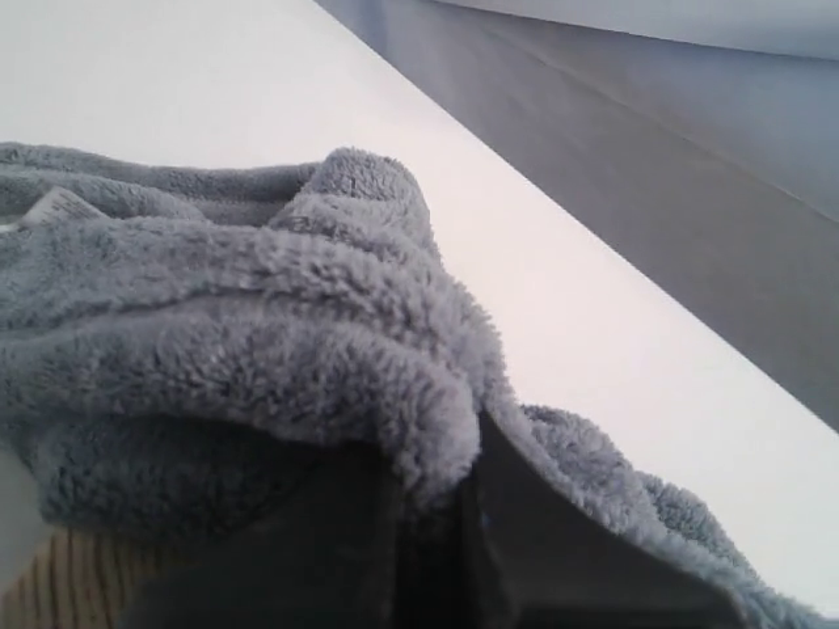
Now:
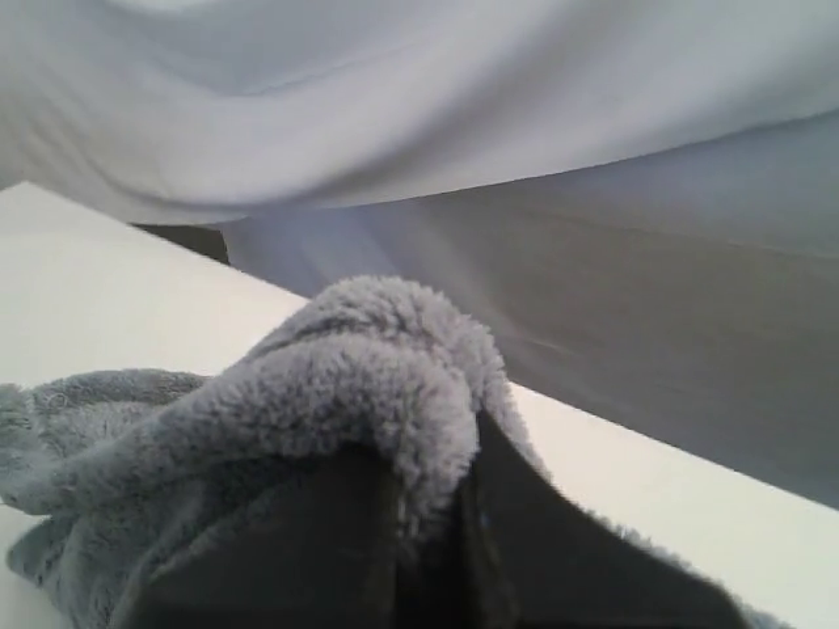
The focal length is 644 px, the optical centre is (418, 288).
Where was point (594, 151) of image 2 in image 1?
[703, 32]
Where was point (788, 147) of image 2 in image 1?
out of view
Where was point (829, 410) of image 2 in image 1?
[794, 374]
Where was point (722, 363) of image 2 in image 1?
[717, 297]
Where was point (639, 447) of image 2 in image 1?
[689, 327]
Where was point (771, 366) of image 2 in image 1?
[762, 315]
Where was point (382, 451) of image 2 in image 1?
on the gripper
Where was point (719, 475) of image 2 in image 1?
[761, 380]
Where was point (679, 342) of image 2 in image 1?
[685, 263]
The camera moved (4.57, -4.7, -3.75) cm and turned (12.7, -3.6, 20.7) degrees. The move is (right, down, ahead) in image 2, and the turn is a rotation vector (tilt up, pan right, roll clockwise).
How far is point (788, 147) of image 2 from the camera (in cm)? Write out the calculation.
Same point in image 1: out of view, so can't triangulate
Depth ≈ 60.8 cm
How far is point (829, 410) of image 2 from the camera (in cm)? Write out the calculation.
Same point in image 1: (794, 374)
Lens distortion: small
Corrected for the turn = (794, 374) rotated by (-12.7, 3.6, -20.7) degrees = (896, 369)
Parallax in x = 896 - 829 = 67 px
Pixels from centre = 896 - 418 = 478 px
Depth = (focal length · move right - pixels from centre · move ahead) / parallax = (644 · 4.57 - 478 · (-3.75)) / 67 = (2943.08 - (-1792.5)) / 67 = 4735.58 / 67 = 70.7 cm
